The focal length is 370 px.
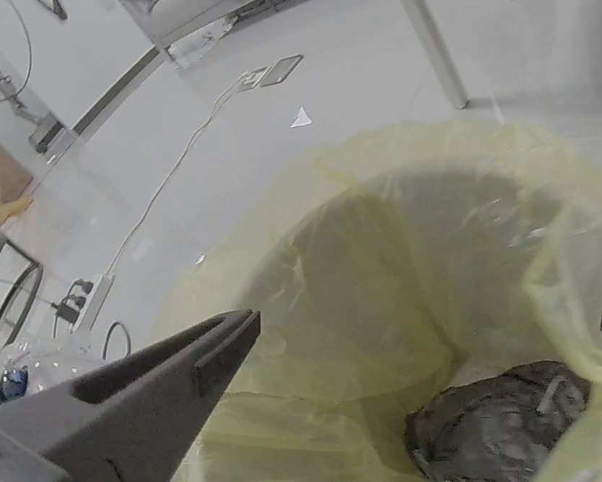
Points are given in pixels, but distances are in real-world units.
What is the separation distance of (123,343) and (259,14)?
192.1 cm

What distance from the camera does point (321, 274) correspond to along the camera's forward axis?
22.7 centimetres

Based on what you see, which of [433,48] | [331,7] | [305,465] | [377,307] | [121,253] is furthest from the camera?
[331,7]

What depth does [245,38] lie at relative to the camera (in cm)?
175.6

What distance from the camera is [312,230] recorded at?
22.4 centimetres

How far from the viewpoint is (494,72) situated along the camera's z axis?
1.713ft

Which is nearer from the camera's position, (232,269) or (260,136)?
(232,269)

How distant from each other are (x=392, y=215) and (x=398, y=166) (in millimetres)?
30

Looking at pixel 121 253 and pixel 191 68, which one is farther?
pixel 191 68

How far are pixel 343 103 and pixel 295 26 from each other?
82.1cm

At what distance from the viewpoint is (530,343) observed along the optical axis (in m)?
0.191

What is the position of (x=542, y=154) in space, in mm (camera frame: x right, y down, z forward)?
(106, -34, 139)

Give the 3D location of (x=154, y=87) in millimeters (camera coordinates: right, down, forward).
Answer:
(-1038, -953, 2414)

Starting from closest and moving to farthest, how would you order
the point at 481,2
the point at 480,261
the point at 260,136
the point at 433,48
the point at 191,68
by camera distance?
1. the point at 480,261
2. the point at 433,48
3. the point at 481,2
4. the point at 260,136
5. the point at 191,68

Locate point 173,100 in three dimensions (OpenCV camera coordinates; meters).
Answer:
(-0.665, -0.656, 1.813)

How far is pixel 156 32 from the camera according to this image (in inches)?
92.51

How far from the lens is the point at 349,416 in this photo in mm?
240

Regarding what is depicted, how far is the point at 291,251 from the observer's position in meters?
0.224

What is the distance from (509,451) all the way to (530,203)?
0.121m

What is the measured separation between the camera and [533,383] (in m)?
0.182

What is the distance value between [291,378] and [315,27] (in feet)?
4.278

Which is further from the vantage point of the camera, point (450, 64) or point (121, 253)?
point (121, 253)

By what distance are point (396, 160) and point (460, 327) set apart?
0.127m
